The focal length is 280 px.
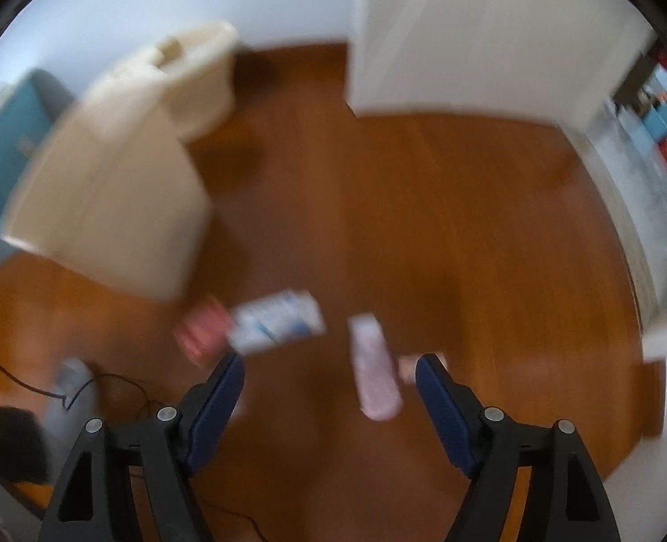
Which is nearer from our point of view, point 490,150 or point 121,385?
point 121,385

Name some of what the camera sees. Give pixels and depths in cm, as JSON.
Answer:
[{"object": "carton", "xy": [278, 321], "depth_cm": 38.3}, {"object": "red packet", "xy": [202, 332], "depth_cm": 37.1}, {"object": "bin", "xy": [108, 193], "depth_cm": 19.3}, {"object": "pink-white wrapper", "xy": [375, 368], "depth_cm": 37.2}]

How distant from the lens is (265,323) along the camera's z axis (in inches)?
15.02

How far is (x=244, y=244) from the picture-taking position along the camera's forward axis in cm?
42.1

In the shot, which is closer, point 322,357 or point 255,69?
point 322,357

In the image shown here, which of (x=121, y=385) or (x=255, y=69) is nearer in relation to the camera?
(x=121, y=385)

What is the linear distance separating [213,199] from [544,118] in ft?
3.397

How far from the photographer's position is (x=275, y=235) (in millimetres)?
428

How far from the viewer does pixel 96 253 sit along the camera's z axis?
0.641ft

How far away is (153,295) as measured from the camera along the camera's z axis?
0.328 m

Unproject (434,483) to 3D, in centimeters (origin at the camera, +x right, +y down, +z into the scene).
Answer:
(15.8, 32.7, 32.0)

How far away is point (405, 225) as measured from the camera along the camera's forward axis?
451 mm

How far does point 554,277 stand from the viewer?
17.65 inches

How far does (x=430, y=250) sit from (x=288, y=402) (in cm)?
32.1

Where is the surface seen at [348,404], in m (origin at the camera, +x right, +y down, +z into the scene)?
(0.021, 0.184, 0.355)

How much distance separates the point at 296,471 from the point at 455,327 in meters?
0.323

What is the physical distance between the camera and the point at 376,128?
523 mm

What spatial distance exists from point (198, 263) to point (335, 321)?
0.762 ft
